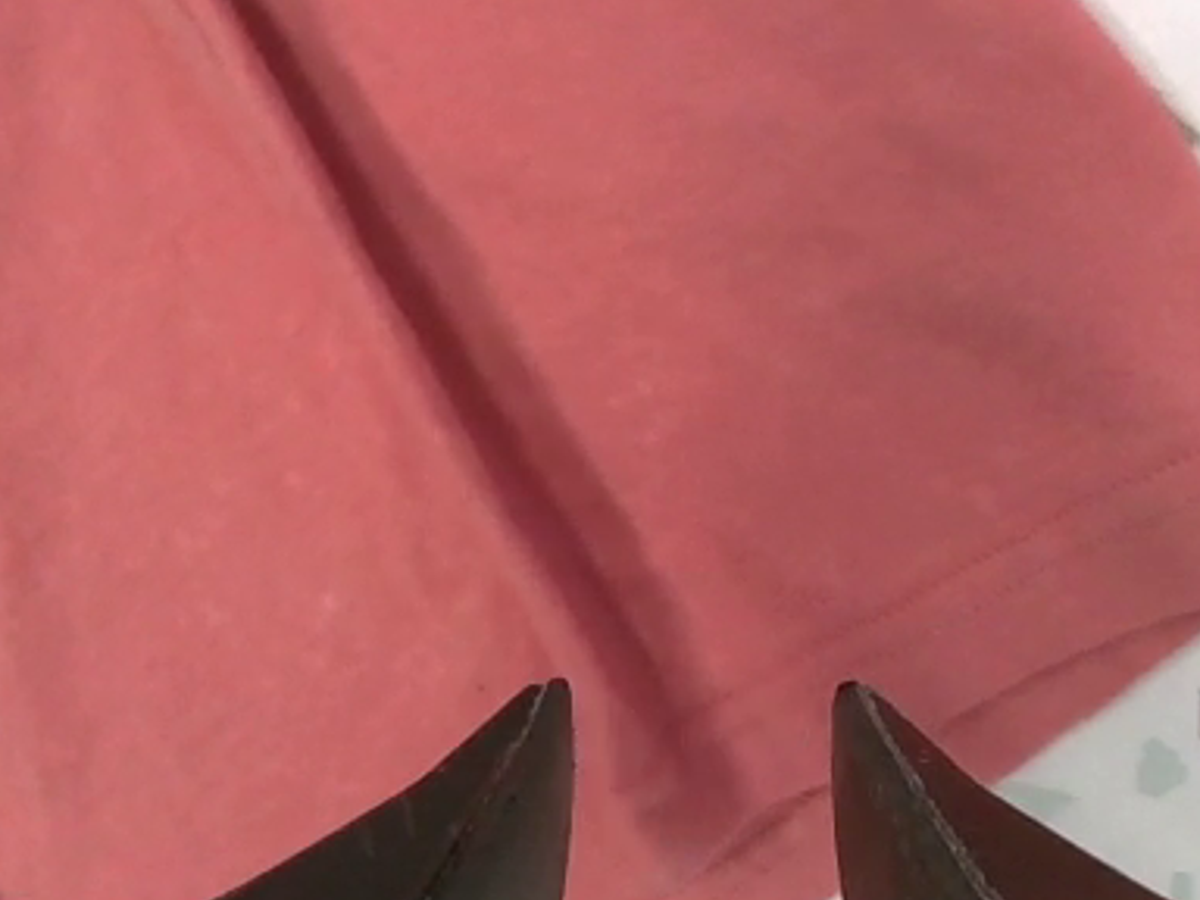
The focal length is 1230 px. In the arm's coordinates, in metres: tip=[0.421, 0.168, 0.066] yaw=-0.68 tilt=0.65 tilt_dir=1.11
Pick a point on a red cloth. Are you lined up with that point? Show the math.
Red cloth: pixel (326, 267)
Spot straight below the gripper: (754, 596)
Offset right in the picture ~ -0.071 m
Offset up in the picture ~ 0.052 m
Picture right, in the arm's axes = (cos(yaw), sin(yaw)) = (cos(-0.68), sin(-0.68)) = (0.778, -0.629)
Picture up, in the arm's axes = (-sin(yaw), cos(yaw)) = (0.629, 0.778)
Move = offset right * picture right + offset up * picture up = -0.071 * (0.778, -0.629) + 0.052 * (0.629, 0.778) = (-0.023, 0.085) m
New position = tip + move = (0.421, 0.168) + (-0.023, 0.085) = (0.398, 0.253) m
Distance to move = sqrt((-0.023)**2 + 0.085**2) = 0.088 m
Lined up (within 0.02 m)? 0.088 >= 0.02, so no
